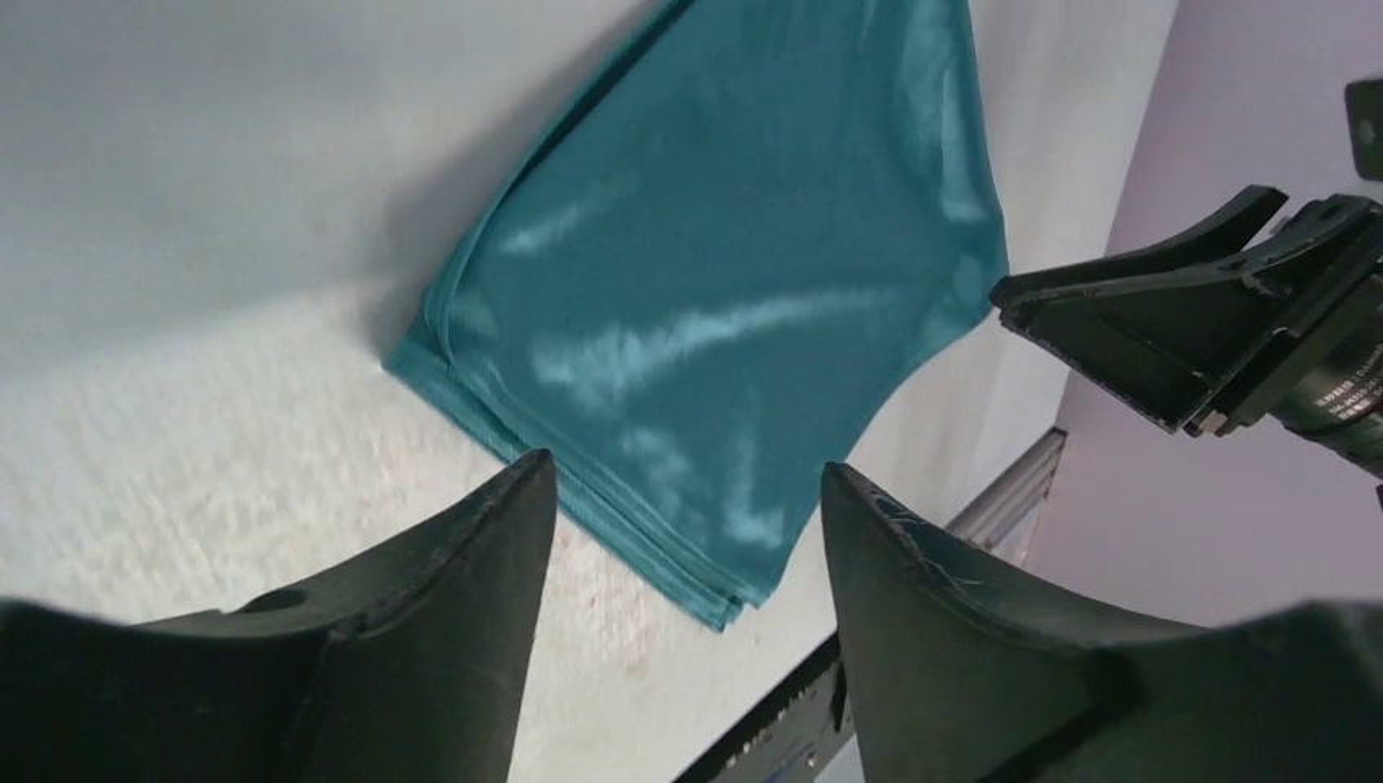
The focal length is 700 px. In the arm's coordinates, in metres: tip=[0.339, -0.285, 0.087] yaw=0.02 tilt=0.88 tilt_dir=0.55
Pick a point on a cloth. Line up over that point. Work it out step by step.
Cloth: pixel (728, 260)
Spot straight below the gripper: (499, 376)
Gap right in the picture ≈ 0.094 m
Gap up in the picture ≈ 0.012 m
Picture right, in the arm's axes = (cos(yaw), sin(yaw)) = (cos(0.02), sin(0.02)) = (1.000, 0.020)
Picture up, in the arm's axes = (-sin(yaw), cos(yaw)) = (-0.020, 1.000)
Move = gap right × picture right + gap up × picture up = 0.094 × (1.000, 0.020) + 0.012 × (-0.020, 1.000) = (0.094, 0.014) m
Target = tip + move = (0.339, -0.285) + (0.094, 0.014) = (0.433, -0.271) m
Length of the move = √(0.094² + 0.014²) = 0.095 m
Lined up already (within 0.02 m)? 0.095 ≥ 0.02, so no
